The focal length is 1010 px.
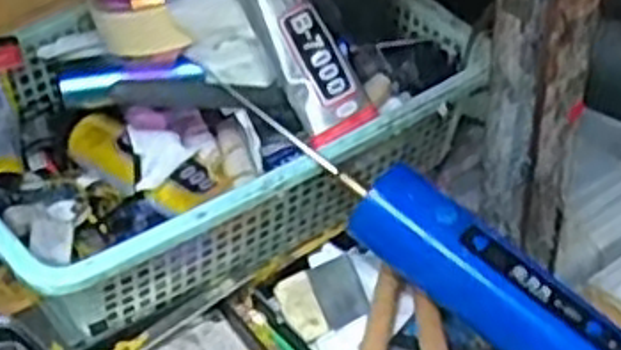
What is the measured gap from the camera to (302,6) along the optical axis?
0.494m

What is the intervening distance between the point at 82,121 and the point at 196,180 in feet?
0.228

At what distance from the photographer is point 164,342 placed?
46.9 cm

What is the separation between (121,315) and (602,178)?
34.8 cm

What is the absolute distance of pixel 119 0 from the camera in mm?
542

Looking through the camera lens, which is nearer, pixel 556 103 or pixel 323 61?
pixel 556 103

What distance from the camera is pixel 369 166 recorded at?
50.3cm

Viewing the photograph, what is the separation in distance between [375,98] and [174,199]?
0.384ft

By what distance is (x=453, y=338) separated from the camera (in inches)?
18.20

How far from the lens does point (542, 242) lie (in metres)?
0.475

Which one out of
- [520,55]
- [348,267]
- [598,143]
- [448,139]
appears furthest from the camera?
[598,143]

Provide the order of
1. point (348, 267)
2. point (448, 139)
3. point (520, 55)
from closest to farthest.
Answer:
1. point (520, 55)
2. point (348, 267)
3. point (448, 139)

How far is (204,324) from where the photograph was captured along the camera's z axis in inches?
18.76

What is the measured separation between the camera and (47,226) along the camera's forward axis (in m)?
0.482

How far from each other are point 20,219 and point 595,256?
35.7 centimetres

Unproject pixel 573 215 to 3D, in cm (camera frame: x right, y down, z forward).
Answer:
(16.6, 2.6, 64.2)

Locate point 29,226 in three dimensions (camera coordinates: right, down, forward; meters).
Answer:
(-0.134, 0.025, 0.478)

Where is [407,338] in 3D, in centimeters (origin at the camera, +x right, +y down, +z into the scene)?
(4.3, 7.2, 44.7)

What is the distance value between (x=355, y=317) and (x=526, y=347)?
80 mm

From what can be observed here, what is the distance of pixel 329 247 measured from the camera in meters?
0.492

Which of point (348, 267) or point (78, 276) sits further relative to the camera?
point (348, 267)

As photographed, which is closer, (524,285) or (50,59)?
(524,285)
